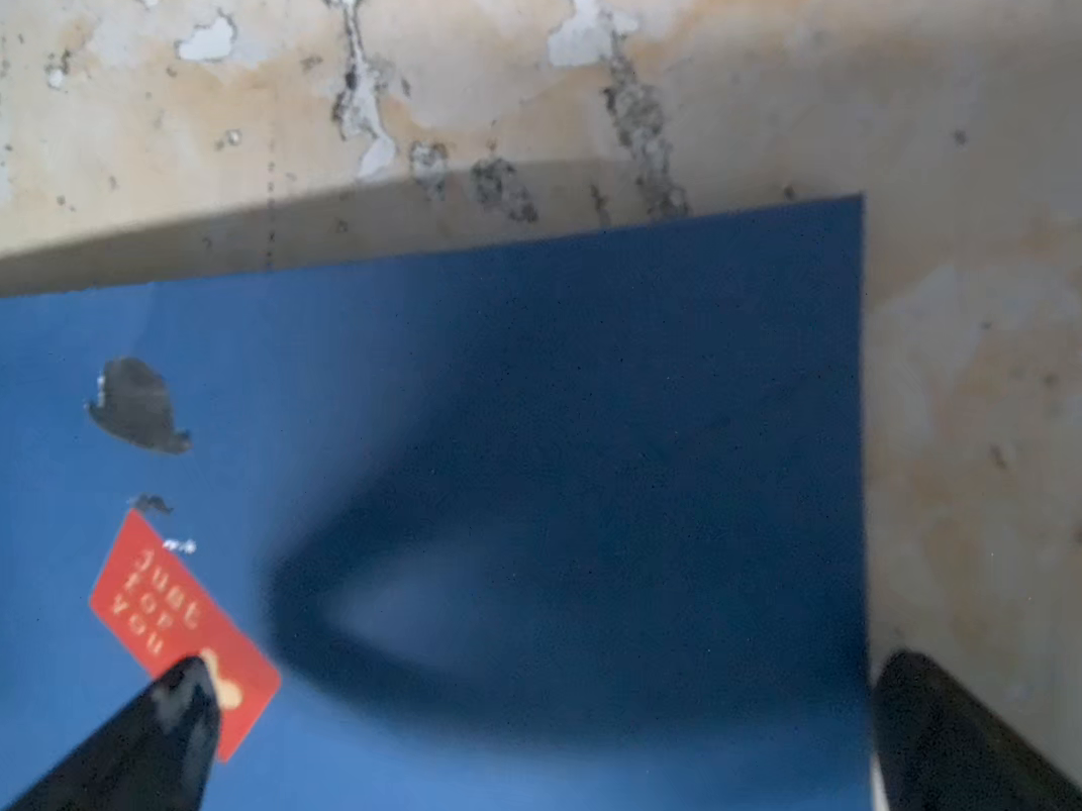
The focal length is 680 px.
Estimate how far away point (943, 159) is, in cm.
8.0
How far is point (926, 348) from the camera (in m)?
0.085
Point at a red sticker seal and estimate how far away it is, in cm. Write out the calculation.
Pixel: (154, 606)
Endpoints: (109, 554), (254, 723)
Apparent size = √((254 - 109)² + (723 - 554)²) = 223 px
True size ≈ 3.9 cm
Depth = focal length · true size / apparent size = 680 · 3.9 / 223 = 11.9 cm
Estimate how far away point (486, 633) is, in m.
0.103
